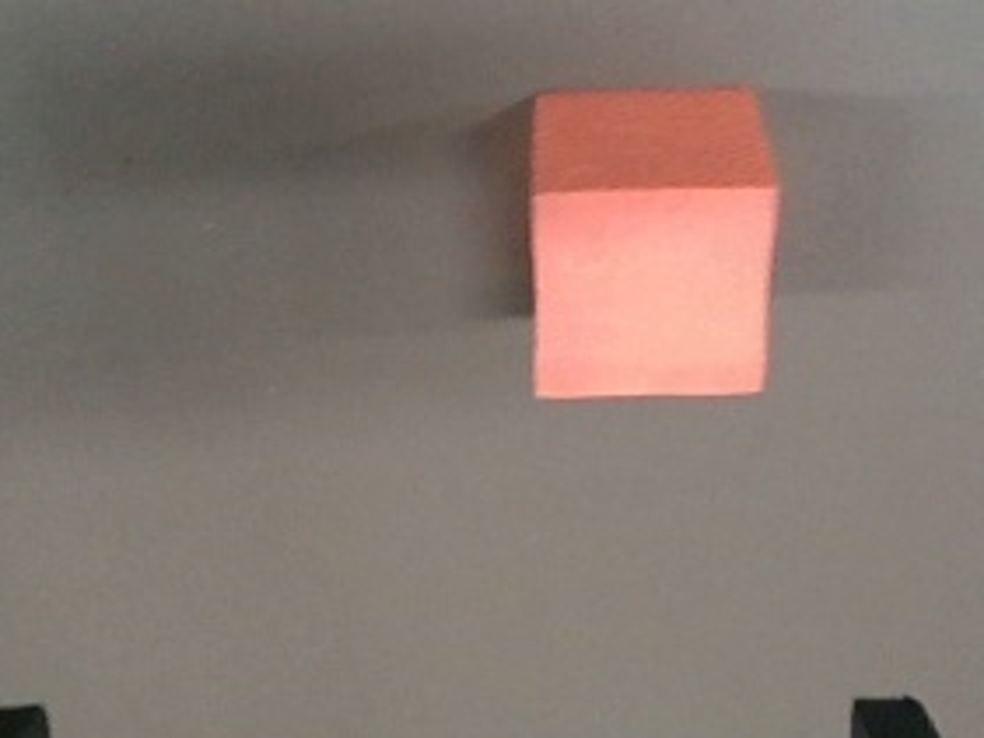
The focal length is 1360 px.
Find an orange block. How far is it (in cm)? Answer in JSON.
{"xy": [656, 180], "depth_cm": 33.3}
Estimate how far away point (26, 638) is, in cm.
48.5
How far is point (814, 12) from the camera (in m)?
0.362
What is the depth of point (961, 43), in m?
0.365
